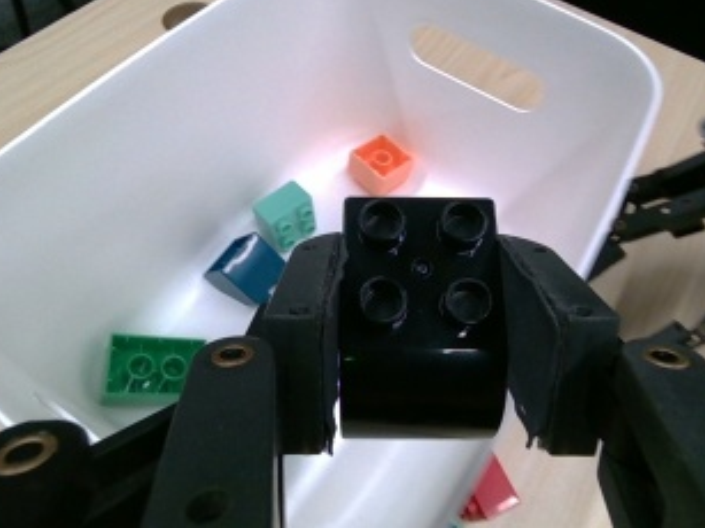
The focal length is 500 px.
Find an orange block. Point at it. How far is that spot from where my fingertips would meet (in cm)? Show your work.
Where the fingertips would meet: pixel (421, 285), depth ≈ 11.4 cm
Orange block: pixel (380, 164), depth ≈ 33.1 cm
Ahead = object depth - fingertip depth = 33.1 - 11.4 = 21.7 cm
Right of the fingertips ≈ -0.9 cm
Down from the fingertips ≈ -6.6 cm
Straight-line distance = √(ahead² + right² + down²) = √(21.7² + (-0.9)² + (-6.6)²) = 22.7 cm
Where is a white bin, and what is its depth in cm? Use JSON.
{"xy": [56, 255], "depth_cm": 20.3}
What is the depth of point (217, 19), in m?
0.218
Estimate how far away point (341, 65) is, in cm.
30.3
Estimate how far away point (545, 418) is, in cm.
7.4
